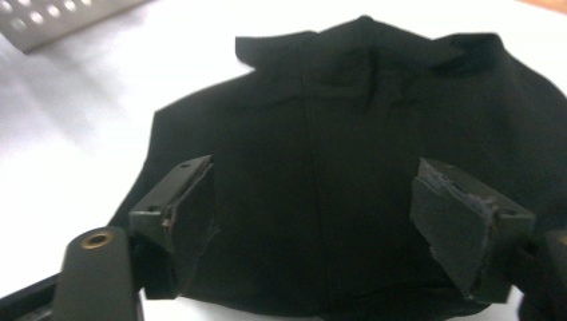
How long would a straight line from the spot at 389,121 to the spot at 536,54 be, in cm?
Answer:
Close to 15.2 cm.
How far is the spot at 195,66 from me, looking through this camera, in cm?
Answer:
About 24.3 cm from the camera.
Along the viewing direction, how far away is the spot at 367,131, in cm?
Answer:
It's about 18.4 cm away.
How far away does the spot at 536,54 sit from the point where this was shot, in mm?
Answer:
Estimated at 233 mm.
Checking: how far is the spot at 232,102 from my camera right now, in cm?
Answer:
About 21.2 cm.
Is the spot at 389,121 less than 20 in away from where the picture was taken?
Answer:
yes
